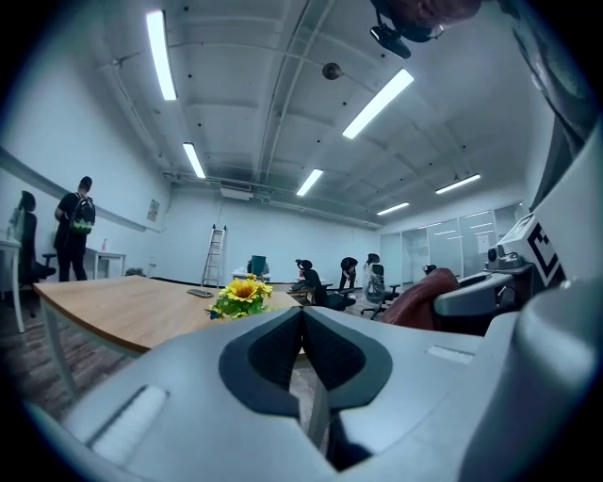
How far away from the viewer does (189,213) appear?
3.758 metres

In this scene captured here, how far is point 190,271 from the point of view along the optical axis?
11.437 feet

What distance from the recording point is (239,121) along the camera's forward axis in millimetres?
2235

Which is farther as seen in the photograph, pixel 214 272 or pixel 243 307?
pixel 214 272

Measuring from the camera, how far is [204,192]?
4.040 metres

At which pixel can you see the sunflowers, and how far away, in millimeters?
(242, 295), 383 millimeters

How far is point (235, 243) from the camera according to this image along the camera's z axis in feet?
13.649

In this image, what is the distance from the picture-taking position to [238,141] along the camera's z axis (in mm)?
2746

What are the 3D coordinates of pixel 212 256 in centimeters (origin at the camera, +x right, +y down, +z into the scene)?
(-266.5, 59.3, 382.8)

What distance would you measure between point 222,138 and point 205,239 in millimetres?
2845

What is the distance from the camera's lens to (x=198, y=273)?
11.688ft

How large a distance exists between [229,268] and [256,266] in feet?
8.357

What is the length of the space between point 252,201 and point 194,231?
6.861 ft

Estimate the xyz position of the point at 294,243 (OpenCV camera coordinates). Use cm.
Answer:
(-24.5, 22.4, 483.7)

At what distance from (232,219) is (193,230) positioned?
125.1cm

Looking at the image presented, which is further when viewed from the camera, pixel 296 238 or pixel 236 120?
pixel 296 238

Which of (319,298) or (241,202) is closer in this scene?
(319,298)

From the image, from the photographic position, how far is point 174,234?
3.461 meters
